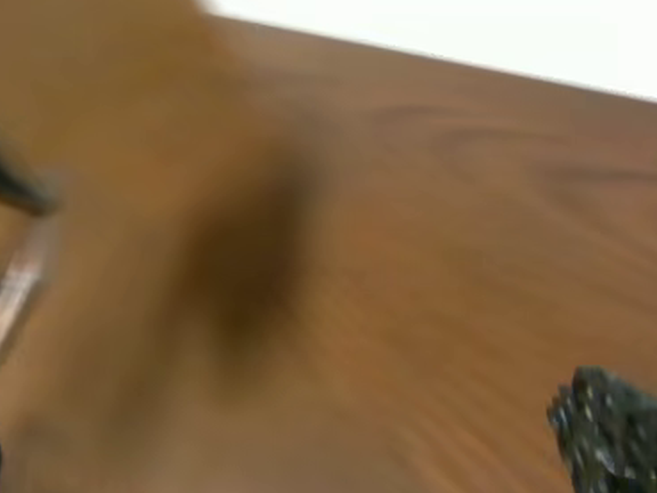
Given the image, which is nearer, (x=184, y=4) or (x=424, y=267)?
(x=424, y=267)

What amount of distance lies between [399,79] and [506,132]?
17.9cm

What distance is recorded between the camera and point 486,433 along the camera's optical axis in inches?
14.84

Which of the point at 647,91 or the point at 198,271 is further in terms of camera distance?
the point at 198,271

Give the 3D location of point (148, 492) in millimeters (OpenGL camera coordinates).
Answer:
(-138, -188, -433)

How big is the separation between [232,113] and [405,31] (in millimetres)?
253

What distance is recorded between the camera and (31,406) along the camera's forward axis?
545 mm

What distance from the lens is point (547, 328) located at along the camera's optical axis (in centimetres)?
41.0

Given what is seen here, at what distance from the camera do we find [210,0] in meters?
0.939

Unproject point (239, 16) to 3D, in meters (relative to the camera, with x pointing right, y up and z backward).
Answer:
(-0.159, 0.409, -1.001)

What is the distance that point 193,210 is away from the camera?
66.5cm

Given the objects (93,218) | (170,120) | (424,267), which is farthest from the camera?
(170,120)

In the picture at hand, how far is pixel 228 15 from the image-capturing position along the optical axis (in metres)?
0.991

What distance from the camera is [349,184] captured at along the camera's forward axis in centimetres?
59.1

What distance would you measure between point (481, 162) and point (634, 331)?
0.207 m

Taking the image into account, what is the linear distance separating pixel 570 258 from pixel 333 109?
351 millimetres

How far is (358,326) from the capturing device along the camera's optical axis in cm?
46.7

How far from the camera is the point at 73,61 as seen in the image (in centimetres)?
85.2

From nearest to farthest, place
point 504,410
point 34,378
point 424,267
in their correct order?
point 504,410
point 424,267
point 34,378

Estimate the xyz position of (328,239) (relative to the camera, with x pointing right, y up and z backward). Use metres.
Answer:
(-0.002, 0.007, -0.547)

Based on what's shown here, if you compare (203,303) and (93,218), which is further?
(93,218)

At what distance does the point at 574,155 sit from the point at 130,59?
0.693 metres

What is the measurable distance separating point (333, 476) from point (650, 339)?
21.5 centimetres
